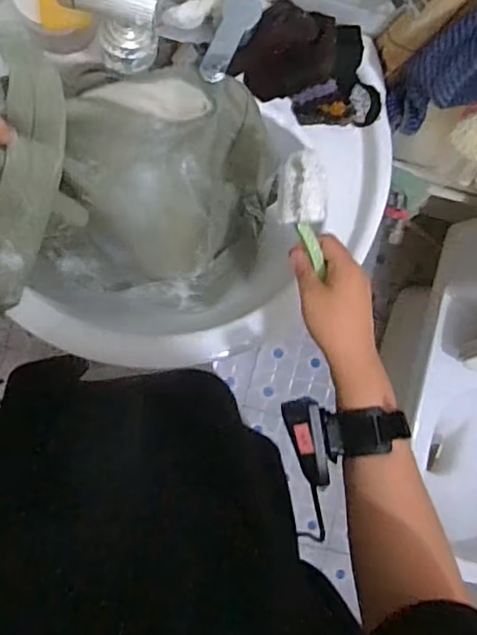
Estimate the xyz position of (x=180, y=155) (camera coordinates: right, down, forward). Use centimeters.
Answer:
(-6.2, -17.6, 60.2)

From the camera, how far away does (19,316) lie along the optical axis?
1.997 feet

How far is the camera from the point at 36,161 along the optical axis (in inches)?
18.27

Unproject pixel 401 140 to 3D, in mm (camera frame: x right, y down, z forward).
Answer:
(206, -225, 723)

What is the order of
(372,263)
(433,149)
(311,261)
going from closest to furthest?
(311,261)
(433,149)
(372,263)

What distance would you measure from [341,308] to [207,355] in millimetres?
234

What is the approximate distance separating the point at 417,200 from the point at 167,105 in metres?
0.739

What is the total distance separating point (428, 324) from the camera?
3.698 feet

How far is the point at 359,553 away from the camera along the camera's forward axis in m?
0.469

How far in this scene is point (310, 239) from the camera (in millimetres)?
509

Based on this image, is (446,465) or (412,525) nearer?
(412,525)

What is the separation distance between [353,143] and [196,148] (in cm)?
19.0

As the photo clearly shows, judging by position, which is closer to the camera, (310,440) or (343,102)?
(310,440)

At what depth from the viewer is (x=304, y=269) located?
51.9cm

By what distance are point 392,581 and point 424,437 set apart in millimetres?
679

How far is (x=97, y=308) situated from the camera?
651 mm

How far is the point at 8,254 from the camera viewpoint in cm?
47.1

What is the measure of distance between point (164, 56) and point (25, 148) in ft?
0.664

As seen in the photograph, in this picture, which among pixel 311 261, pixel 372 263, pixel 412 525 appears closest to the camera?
pixel 412 525

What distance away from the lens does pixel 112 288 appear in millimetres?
653

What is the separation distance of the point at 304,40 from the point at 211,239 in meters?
0.243

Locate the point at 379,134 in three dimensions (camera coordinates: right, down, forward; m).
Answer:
(0.161, -0.211, 0.651)
